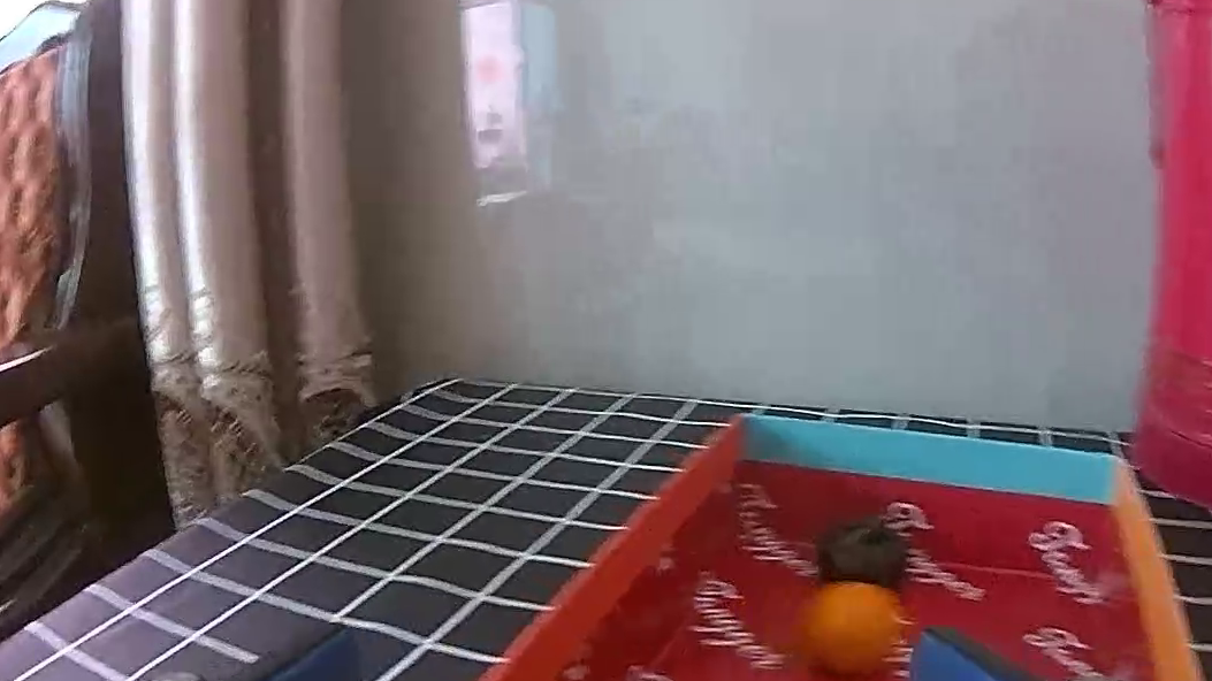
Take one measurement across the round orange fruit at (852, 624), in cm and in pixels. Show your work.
True span ≈ 3.1 cm
Opposite edges: (843, 673), (861, 582)
Apparent span = √((861 - 843)² + (673 - 582)²) = 93 px
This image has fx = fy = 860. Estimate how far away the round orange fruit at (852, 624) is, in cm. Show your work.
Distance from the camera = focal length · true span / apparent span = 860 · 3.1 / 93 = 28.7 cm
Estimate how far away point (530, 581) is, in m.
0.35
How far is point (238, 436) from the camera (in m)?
0.58
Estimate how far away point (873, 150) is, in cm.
52.7
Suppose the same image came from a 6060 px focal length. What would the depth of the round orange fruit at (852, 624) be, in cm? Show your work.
Distance from the camera = focal length · true span / apparent span = 6060 · 3.1 / 93 = 202.0 cm
